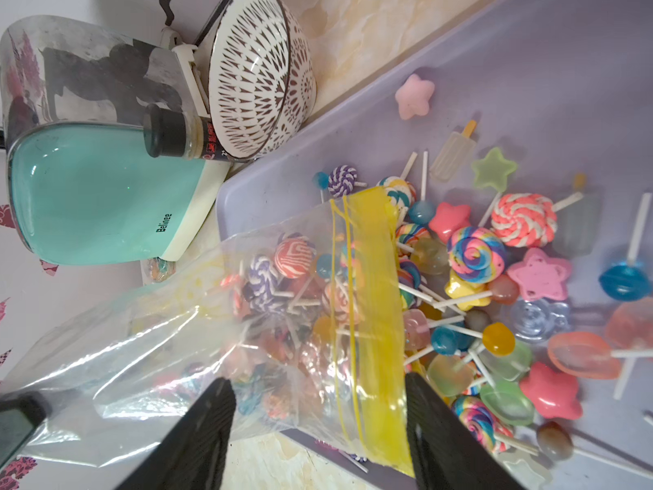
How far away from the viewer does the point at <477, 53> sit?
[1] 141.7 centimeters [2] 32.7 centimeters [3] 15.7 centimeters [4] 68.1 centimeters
[3]
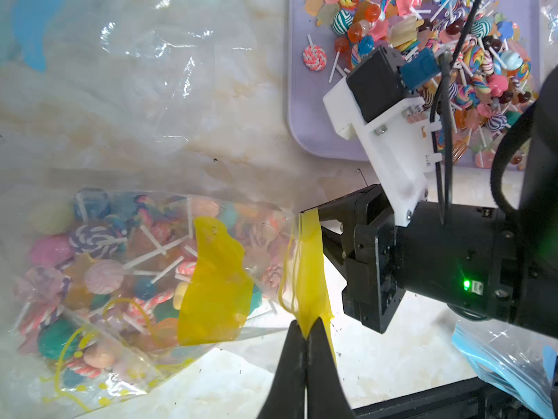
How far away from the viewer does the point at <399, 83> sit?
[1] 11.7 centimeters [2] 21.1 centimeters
[1]
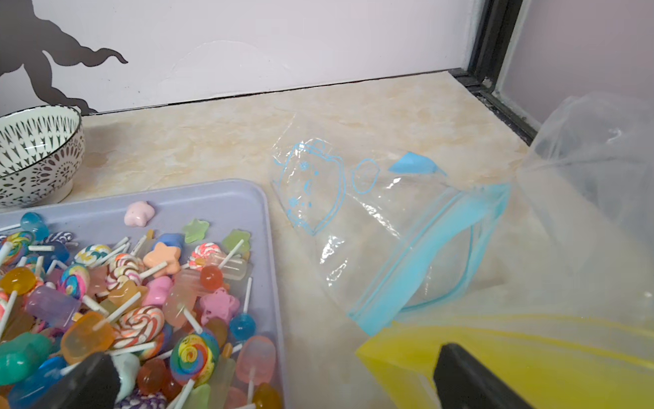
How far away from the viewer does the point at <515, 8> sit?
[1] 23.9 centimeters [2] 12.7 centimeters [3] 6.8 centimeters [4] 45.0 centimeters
[4]
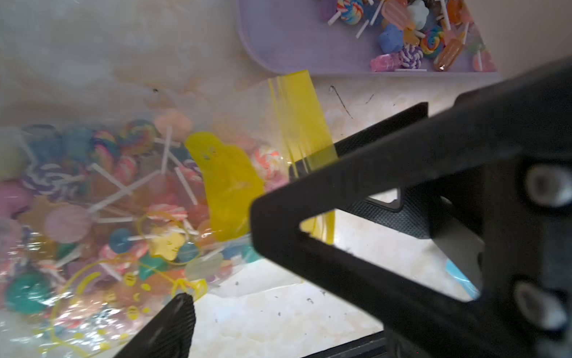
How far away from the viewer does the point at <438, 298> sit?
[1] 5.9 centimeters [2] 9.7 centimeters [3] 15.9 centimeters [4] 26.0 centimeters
[1]
